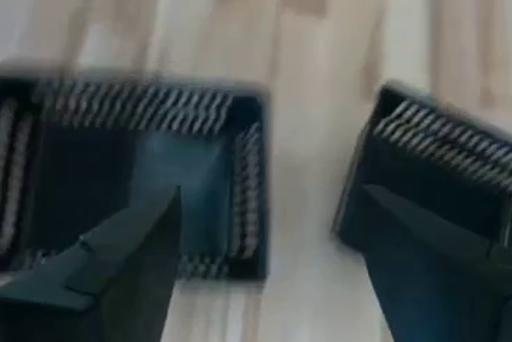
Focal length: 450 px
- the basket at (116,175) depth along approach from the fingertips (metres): 0.168
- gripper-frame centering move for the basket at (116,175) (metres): 0.089 to the left and 0.073 down
